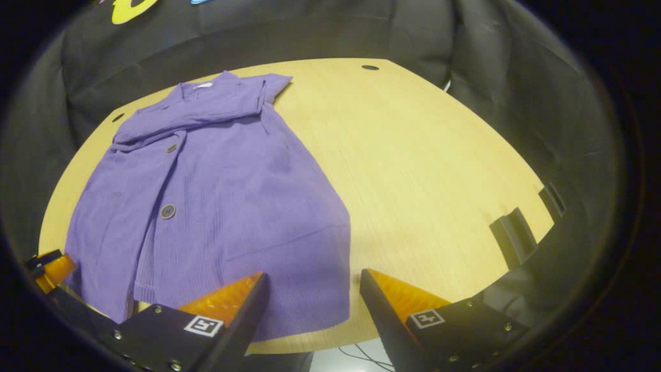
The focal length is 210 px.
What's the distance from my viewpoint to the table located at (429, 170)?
around 246 mm
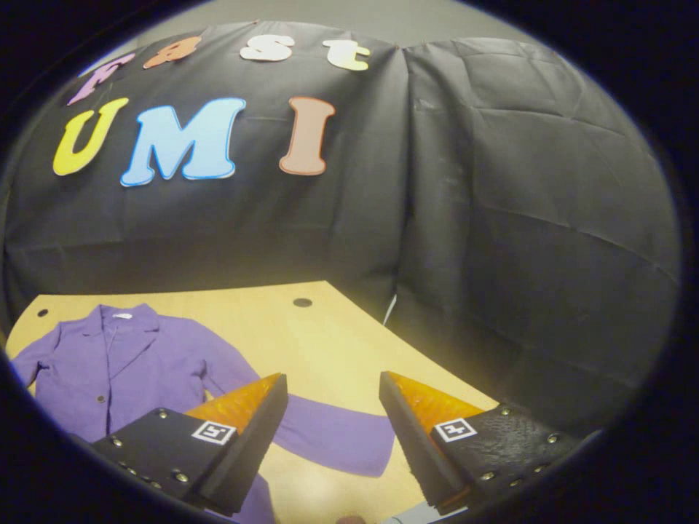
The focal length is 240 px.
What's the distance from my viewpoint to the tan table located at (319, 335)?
around 478 mm
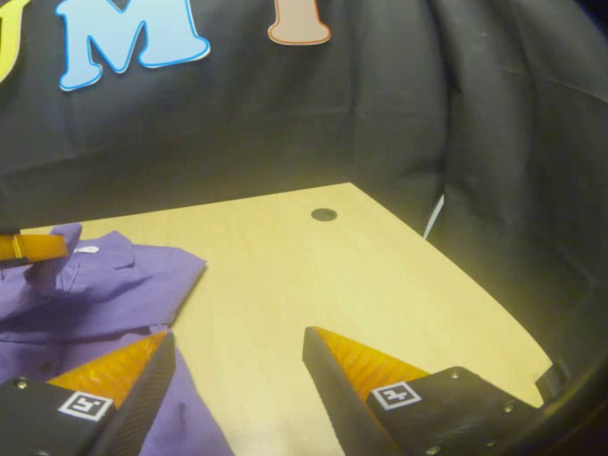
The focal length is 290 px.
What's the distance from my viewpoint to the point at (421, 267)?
around 433 mm
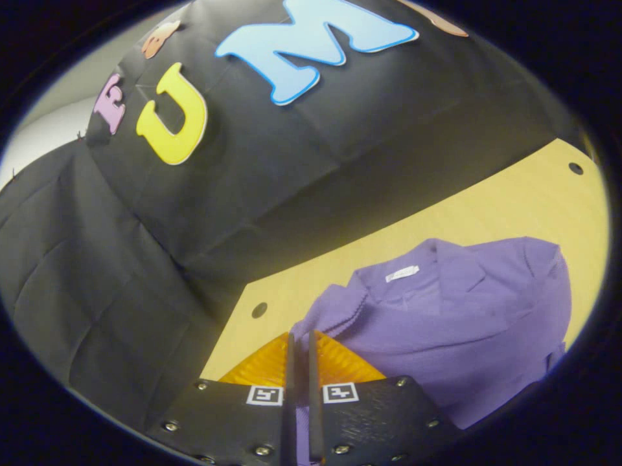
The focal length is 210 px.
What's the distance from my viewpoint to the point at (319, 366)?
around 85 mm
